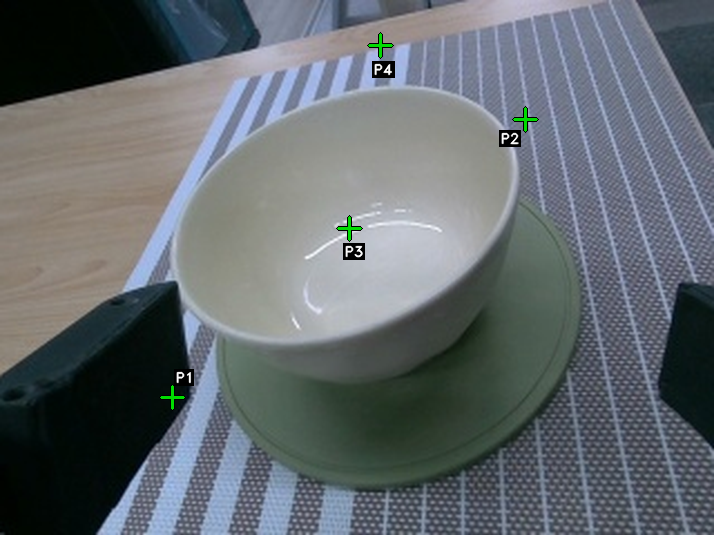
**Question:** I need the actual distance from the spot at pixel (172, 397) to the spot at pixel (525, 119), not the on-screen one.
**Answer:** Around 24.7 cm.

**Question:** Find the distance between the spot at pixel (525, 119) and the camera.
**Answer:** Roughly 26.9 cm.

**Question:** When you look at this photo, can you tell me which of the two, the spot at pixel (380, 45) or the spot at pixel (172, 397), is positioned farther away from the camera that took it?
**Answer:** The spot at pixel (380, 45) is farther.

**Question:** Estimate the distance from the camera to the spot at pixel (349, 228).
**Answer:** Somewhere near 22.5 cm.

